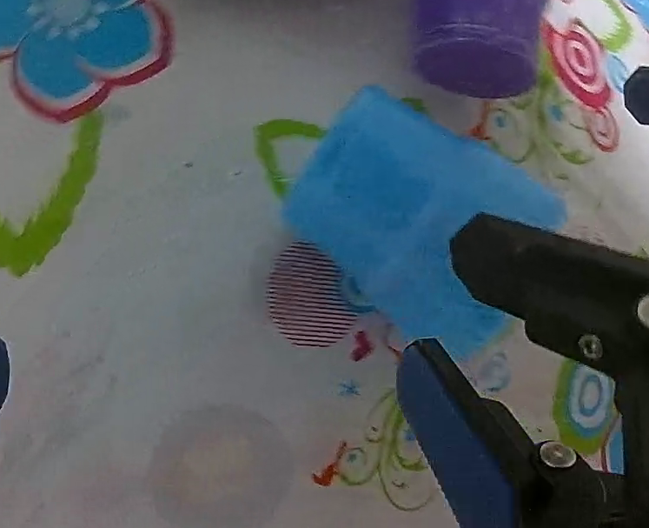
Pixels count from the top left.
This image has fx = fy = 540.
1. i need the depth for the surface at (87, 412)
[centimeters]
15.7 cm
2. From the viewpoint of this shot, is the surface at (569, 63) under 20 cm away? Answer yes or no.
no
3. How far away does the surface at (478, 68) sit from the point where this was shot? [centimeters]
19.6 cm
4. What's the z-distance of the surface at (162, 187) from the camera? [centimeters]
17.5 cm
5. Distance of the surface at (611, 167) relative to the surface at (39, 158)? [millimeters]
272 mm
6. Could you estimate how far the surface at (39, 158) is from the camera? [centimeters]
16.1 cm
